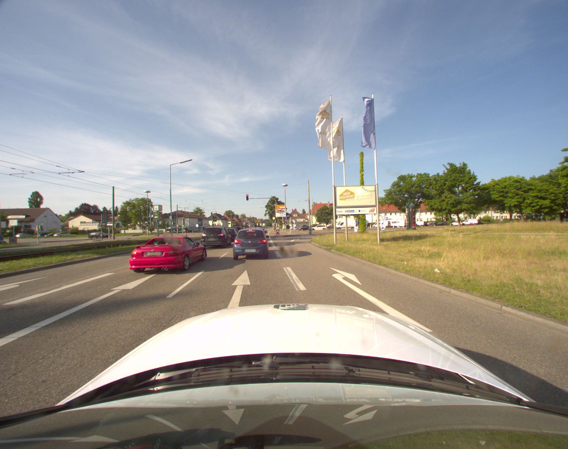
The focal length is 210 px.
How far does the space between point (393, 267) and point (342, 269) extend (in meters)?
1.74

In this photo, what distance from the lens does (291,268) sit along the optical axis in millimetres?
7874

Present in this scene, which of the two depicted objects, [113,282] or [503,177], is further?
[503,177]

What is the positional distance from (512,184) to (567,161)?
8660mm

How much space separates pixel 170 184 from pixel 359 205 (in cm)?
1975

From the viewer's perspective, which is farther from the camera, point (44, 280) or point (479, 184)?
point (479, 184)

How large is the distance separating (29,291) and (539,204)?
57297mm

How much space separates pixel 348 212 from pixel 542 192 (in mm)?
42908

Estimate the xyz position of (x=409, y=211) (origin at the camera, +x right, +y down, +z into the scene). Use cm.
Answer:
(2072, -190, 3620)

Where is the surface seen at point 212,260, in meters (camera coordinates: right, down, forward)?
(-3.55, 1.72, 10.00)

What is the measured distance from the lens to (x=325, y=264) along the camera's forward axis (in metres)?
8.53

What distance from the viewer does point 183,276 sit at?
6789mm

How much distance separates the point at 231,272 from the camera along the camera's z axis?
7.25 m

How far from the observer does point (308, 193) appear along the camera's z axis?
39332mm

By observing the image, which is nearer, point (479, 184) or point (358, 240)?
point (358, 240)

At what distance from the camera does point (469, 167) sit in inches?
1414

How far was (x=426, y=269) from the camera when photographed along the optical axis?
22.6ft

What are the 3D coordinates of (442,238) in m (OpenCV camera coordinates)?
(13.12, 1.29, 18.02)

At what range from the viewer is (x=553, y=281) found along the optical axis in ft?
16.7

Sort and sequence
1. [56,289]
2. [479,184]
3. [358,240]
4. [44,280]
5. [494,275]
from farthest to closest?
1. [479,184]
2. [358,240]
3. [44,280]
4. [494,275]
5. [56,289]

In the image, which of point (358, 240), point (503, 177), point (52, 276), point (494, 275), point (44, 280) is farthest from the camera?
point (503, 177)

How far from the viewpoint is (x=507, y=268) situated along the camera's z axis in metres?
6.76

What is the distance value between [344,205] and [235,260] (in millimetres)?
9417
